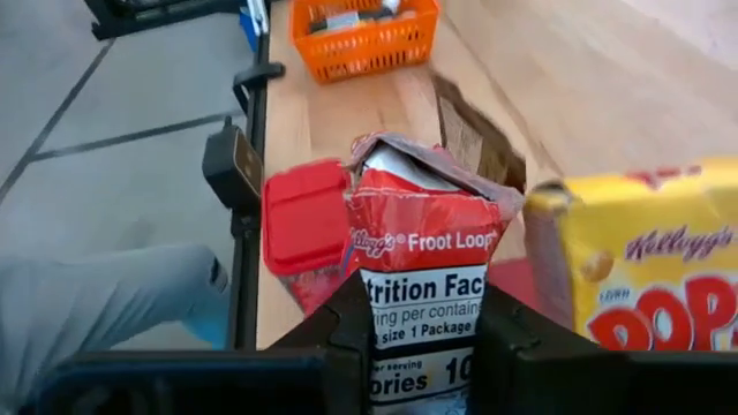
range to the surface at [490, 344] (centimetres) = 6.7
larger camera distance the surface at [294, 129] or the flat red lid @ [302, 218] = surface at [294, 129]
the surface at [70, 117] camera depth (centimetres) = 216.3
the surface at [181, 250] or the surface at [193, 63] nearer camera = surface at [181, 250]
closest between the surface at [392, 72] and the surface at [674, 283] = surface at [674, 283]
